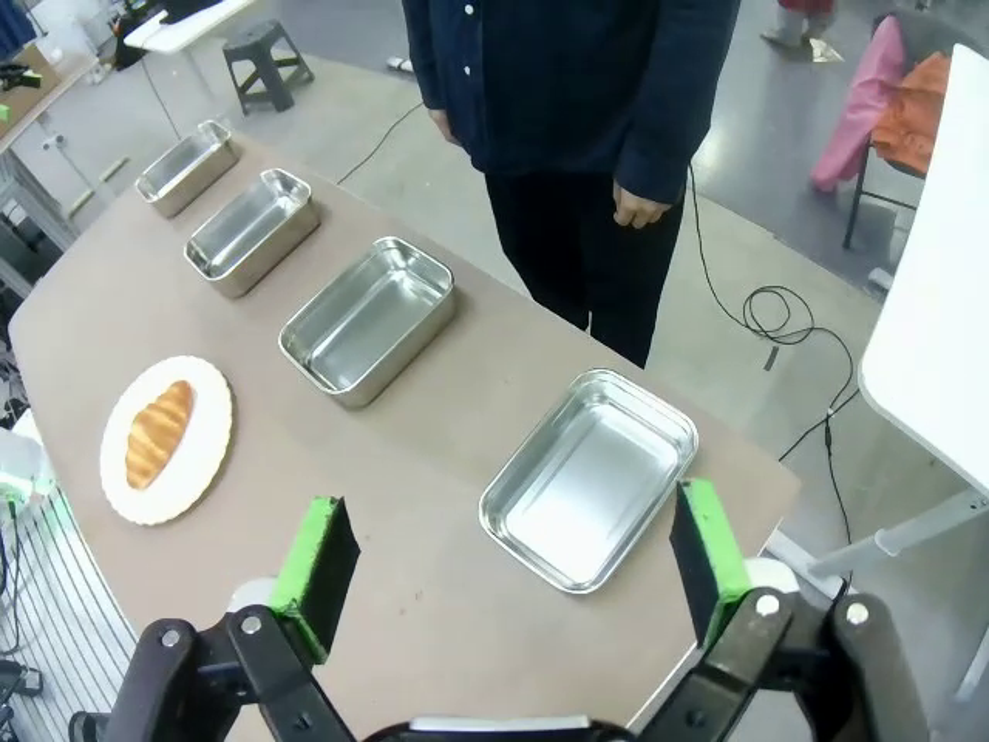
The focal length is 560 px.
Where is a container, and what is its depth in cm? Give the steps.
Pixel: (578, 493)
Endpoints: (524, 564), (653, 395)
Size in pixels = √((653 − 524)² + (564 − 395)²) = 213 px
True size ≈ 18.5 cm
Depth = focal length × true size ÷ size in pixels = 560 × 18.5 ÷ 213 = 48.6 cm
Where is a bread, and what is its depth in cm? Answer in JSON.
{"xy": [159, 425], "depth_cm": 57.8}
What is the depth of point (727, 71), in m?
2.035
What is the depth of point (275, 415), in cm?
59.2
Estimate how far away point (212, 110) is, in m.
2.530
